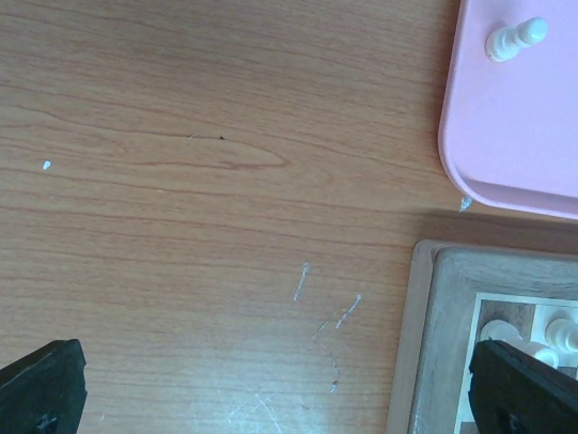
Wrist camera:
real distance point (416, 117) to point (9, 132): 0.190 m
depth gap point (386, 138) vs point (9, 132): 0.034 m
lens-to-point (121, 428) distance: 0.198 m
depth to point (269, 82): 0.196 m
point (305, 133) depth: 0.202 m
point (416, 117) distance from viewpoint: 0.212 m
point (197, 385) z distance from camera: 0.203 m
